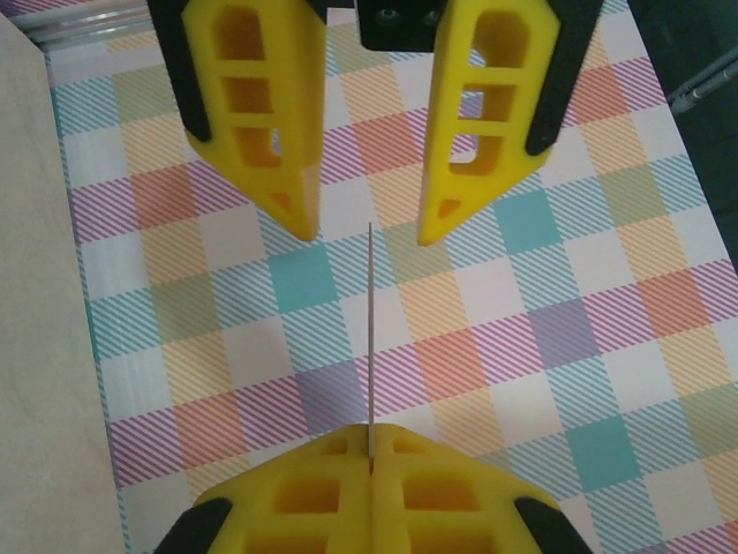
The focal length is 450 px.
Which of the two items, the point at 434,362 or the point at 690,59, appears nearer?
the point at 434,362

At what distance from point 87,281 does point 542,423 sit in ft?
2.26

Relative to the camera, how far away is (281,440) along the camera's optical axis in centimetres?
63.1

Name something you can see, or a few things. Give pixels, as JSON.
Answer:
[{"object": "thin credit card", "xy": [370, 335]}]

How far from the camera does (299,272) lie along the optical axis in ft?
2.21

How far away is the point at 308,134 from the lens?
0.11m

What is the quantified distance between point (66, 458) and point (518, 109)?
600mm

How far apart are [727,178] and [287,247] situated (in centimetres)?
177.5

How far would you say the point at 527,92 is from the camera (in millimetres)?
90

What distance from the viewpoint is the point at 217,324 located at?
0.65 m

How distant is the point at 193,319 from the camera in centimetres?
65.3

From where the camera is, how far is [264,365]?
64.8 centimetres

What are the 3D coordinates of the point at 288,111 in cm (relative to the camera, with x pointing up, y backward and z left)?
(3.5, -9.5, 1.6)

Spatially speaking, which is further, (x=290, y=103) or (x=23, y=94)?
(x=23, y=94)

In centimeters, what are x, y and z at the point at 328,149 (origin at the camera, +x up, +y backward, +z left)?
(20.1, -70.6, 5.5)

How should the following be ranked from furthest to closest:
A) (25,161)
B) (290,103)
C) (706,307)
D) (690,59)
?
(690,59) > (706,307) > (25,161) > (290,103)

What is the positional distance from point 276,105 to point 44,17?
0.84 m

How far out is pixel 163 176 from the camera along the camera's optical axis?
0.69 meters
